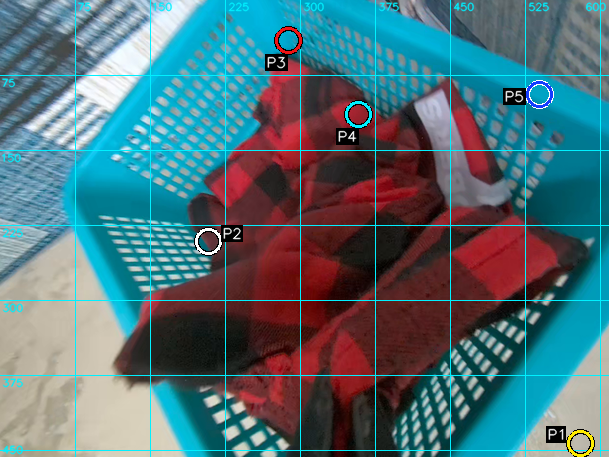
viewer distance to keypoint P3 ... 31.6 centimetres
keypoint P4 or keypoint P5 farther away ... keypoint P4
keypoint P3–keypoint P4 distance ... 12.0 centimetres
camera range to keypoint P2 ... 32.4 centimetres
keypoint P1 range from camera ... 19.1 centimetres
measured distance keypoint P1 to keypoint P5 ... 19.8 centimetres
